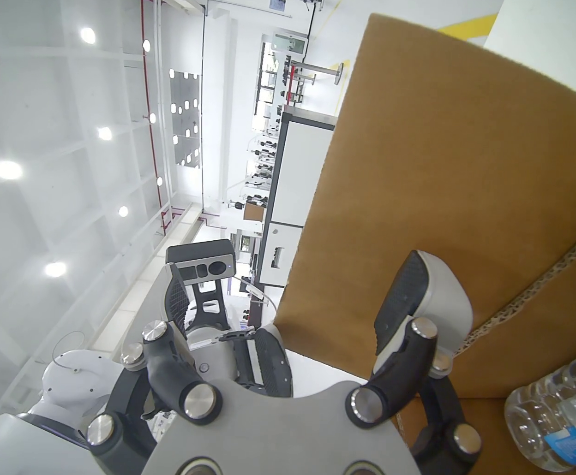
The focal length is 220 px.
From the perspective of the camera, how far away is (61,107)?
2943 millimetres

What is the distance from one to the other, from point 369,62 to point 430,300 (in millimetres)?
108

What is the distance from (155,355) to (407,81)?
0.152 meters

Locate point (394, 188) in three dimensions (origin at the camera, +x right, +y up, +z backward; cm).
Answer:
(6.0, 2.6, -12.5)

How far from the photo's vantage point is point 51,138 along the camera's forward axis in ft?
9.543

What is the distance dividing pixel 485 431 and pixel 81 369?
64.9 cm

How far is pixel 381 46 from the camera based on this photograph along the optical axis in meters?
0.099

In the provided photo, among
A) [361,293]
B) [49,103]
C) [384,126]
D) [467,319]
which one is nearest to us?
[467,319]

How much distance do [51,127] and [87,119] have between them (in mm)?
679

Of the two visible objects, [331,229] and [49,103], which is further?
[49,103]

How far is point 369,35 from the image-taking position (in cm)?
9.8

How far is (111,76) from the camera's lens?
3655 millimetres

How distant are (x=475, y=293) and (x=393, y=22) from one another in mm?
165

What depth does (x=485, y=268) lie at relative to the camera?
0.138 m

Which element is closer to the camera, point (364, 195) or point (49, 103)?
point (364, 195)

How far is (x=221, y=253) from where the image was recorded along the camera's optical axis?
229 millimetres

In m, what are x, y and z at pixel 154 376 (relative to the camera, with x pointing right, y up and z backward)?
(-0.038, -0.040, -0.062)

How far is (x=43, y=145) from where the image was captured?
279.8 cm

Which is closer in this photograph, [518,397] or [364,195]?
[364,195]

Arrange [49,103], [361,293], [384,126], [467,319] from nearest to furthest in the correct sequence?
[467,319]
[384,126]
[361,293]
[49,103]

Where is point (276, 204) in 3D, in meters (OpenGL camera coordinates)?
(-0.044, 0.103, -0.791)

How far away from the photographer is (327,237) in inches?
5.65

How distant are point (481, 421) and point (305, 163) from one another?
67.0cm
